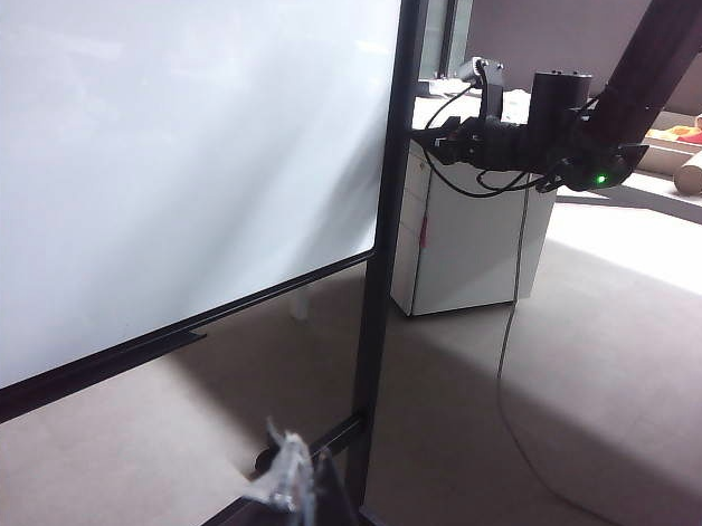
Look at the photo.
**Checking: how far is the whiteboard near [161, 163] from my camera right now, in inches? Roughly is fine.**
around 18in

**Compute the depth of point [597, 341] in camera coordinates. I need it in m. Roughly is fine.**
around 1.76m

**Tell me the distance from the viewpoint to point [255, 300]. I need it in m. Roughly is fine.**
around 0.62m

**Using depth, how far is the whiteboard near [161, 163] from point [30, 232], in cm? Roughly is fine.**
around 12cm

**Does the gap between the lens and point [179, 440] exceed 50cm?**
yep

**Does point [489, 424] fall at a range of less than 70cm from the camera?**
nope

